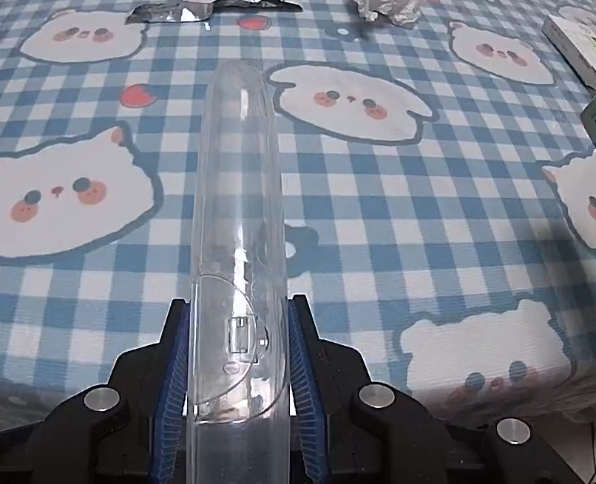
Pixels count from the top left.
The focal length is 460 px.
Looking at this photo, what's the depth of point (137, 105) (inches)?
roughly 10.0 in
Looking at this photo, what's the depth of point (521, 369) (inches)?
roughly 7.6 in
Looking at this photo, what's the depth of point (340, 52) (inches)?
roughly 12.2 in
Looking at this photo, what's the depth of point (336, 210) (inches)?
roughly 9.0 in
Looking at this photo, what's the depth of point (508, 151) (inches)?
roughly 10.8 in
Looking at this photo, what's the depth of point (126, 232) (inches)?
roughly 8.2 in
